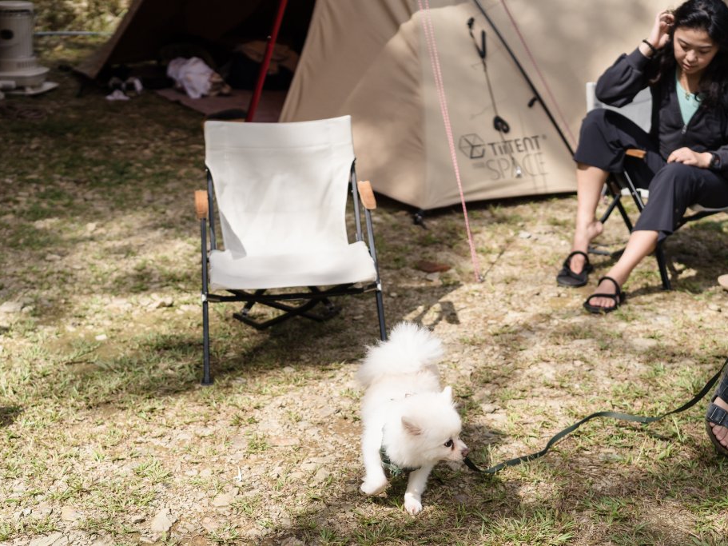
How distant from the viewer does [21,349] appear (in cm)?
359

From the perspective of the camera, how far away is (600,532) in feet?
8.37

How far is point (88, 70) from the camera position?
300 inches

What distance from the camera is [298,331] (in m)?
3.85

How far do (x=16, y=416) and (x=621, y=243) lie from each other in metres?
3.31

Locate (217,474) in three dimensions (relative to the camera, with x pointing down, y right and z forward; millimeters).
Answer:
(684, -497, 2843)

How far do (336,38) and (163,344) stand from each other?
2.59 metres

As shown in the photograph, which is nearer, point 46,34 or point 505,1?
point 505,1

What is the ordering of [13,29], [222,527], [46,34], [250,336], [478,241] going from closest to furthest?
[222,527], [250,336], [478,241], [13,29], [46,34]

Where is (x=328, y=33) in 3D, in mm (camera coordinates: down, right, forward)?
(-1545, -227, 5391)

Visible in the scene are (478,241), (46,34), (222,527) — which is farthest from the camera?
(46,34)

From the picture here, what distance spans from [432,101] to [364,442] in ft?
9.56

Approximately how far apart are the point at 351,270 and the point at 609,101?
172cm

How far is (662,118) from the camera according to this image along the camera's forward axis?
4.14 metres

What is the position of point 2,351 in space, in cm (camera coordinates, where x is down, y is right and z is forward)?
(33, -154, 356)

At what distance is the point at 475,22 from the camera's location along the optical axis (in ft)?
16.8

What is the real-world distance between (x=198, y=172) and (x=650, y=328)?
340 cm

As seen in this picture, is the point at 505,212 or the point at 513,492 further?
the point at 505,212

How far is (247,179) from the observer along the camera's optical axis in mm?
3994

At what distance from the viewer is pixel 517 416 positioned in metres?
3.16

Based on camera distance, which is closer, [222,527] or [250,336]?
[222,527]

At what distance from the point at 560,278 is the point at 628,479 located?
1615mm

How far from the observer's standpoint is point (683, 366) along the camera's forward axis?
3.46 m
